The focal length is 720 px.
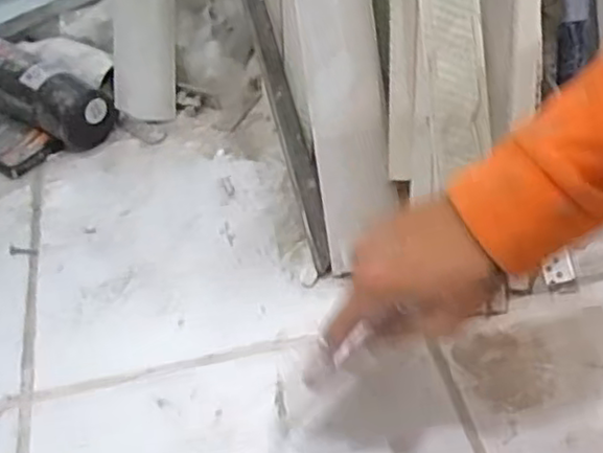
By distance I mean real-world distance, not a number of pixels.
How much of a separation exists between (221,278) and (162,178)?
145 mm

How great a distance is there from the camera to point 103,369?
53.9 centimetres

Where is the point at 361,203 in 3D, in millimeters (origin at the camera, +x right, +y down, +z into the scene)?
(48, -18, 576)

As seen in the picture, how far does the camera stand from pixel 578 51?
0.656m

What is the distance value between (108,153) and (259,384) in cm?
32.4

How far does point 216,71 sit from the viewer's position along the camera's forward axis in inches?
30.08

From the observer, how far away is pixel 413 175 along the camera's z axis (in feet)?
1.865

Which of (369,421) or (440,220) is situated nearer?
(440,220)

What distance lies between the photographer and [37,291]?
593 millimetres

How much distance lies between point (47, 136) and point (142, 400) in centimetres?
32.4

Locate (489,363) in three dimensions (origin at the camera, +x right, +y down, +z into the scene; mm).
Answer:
(138, 100, 520)

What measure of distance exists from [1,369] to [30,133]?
275 millimetres

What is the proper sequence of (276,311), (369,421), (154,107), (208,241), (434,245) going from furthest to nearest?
1. (154,107)
2. (208,241)
3. (276,311)
4. (369,421)
5. (434,245)

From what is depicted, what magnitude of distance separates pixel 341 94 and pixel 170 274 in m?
0.205

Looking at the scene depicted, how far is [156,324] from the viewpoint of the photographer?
0.569 meters

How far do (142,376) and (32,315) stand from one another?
0.111 m

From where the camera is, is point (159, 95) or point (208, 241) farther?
point (159, 95)

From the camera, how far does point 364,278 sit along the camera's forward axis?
1.301 feet

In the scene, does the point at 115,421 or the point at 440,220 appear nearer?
the point at 440,220

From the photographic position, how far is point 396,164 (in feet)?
1.875

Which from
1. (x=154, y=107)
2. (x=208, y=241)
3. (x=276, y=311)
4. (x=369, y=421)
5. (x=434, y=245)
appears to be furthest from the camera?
(x=154, y=107)

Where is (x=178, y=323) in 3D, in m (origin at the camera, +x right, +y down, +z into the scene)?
(-0.098, 0.077, 0.568)

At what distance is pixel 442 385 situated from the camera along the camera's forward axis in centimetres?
50.8
